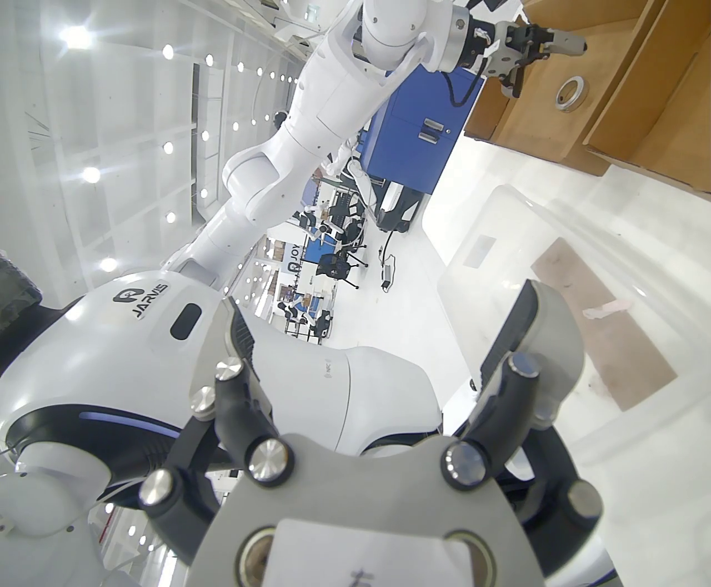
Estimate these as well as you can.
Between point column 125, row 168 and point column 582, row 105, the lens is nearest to point column 582, row 105.
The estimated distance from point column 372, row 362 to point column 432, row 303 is 162 centimeters.
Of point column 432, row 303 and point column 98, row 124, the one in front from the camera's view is point column 432, row 303.
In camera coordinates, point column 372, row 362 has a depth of 50 centimeters.
